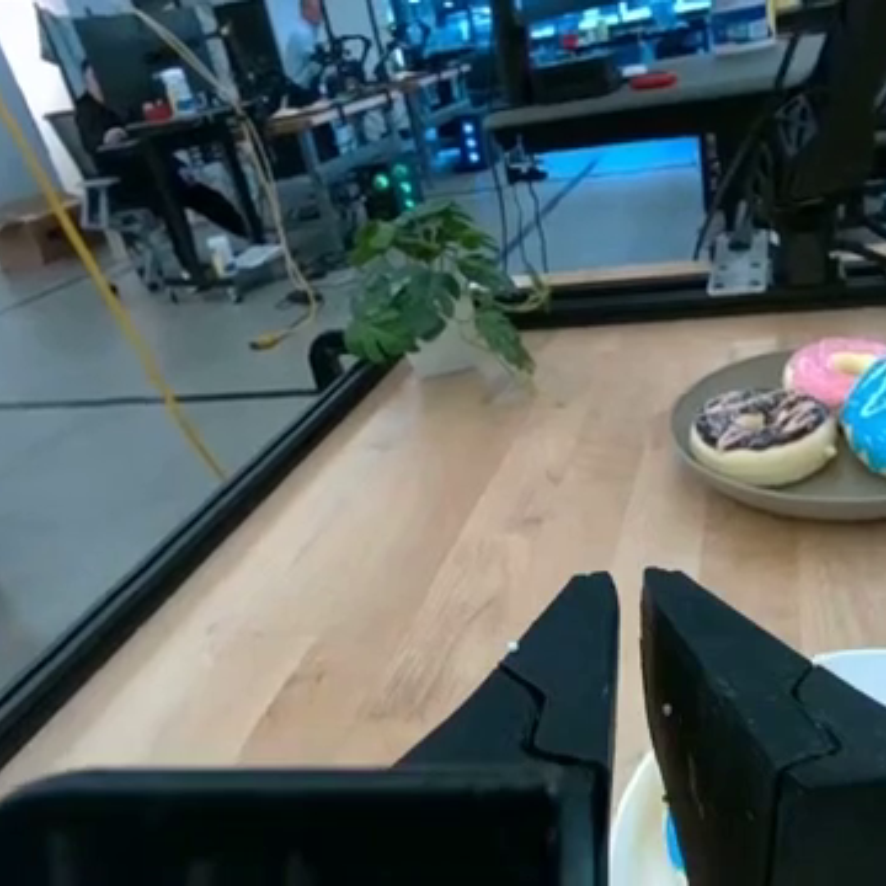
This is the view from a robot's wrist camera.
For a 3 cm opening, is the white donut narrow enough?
No

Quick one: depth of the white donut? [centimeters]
Roughly 44.8 cm

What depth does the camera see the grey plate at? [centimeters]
Roughly 42.8 cm

